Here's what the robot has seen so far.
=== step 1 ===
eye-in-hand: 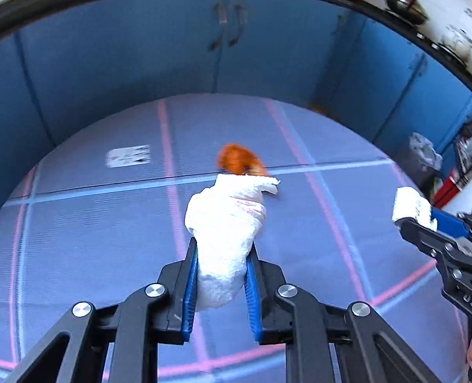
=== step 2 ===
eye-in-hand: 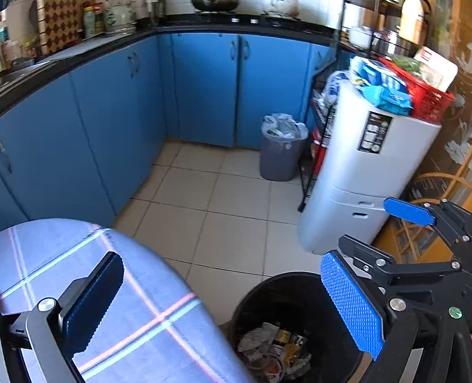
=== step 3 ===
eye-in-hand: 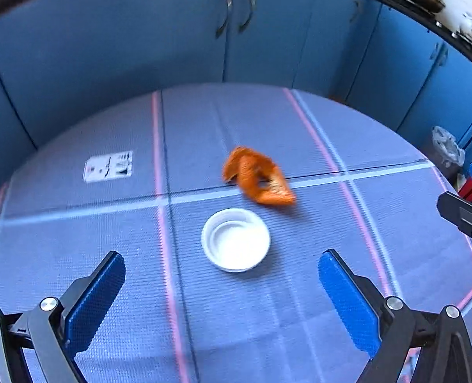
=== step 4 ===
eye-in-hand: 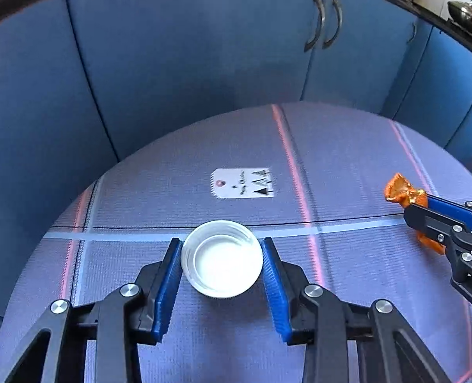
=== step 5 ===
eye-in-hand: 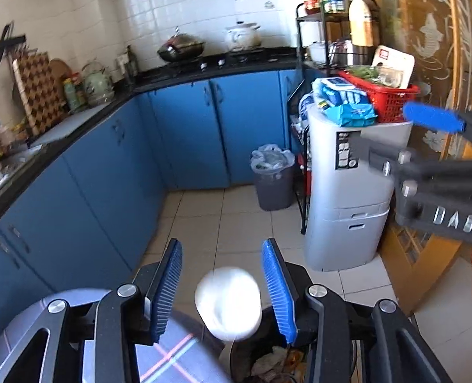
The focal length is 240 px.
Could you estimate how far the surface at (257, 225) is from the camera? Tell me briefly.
52.3in or so.
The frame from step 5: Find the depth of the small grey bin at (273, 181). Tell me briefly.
The depth is 49.4in.
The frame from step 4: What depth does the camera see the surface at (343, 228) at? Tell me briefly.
6.3in, roughly.
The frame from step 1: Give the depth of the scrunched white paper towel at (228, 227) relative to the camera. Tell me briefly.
It's roughly 4.1in from the lens.
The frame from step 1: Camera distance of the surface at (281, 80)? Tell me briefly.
It's about 31.4in away.
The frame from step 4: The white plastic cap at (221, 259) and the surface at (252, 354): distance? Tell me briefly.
Looks like 2.3in.
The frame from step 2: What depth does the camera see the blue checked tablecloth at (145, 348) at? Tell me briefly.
Depth: 8.4in.
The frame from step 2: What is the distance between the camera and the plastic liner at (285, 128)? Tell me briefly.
46.8in or so.
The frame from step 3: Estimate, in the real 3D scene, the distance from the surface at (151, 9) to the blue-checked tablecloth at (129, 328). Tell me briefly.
Roughly 13.4in.
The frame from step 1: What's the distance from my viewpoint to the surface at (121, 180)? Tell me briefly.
8.4in, roughly.
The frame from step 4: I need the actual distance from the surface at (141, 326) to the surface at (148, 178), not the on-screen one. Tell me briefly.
5.0in
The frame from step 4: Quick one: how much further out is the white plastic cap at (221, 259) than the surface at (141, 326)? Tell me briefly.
I'd say 2.4in.
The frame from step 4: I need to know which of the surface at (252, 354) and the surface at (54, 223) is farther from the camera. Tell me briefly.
It's the surface at (54, 223).
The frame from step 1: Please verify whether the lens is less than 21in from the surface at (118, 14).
yes
